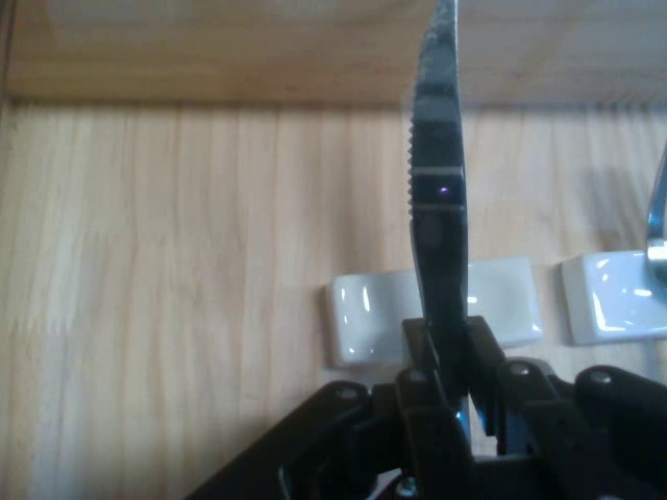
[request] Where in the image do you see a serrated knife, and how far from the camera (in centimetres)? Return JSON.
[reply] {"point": [438, 189], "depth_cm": 16.5}
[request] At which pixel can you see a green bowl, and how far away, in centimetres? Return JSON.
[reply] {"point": null, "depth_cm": null}
